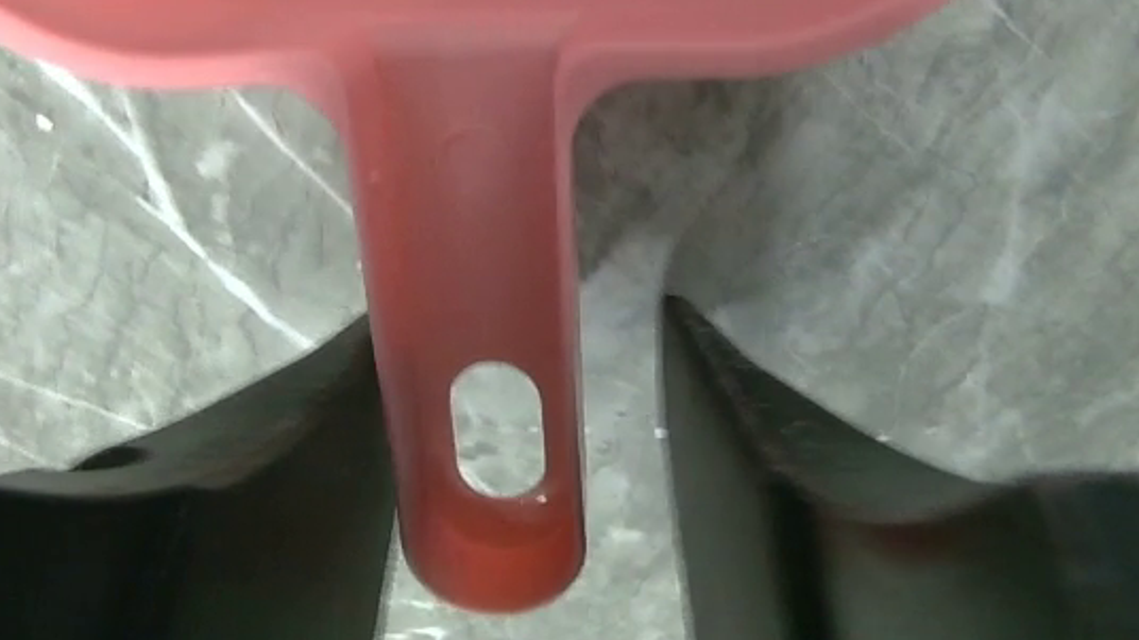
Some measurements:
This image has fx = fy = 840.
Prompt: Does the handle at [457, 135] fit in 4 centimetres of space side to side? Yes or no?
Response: yes

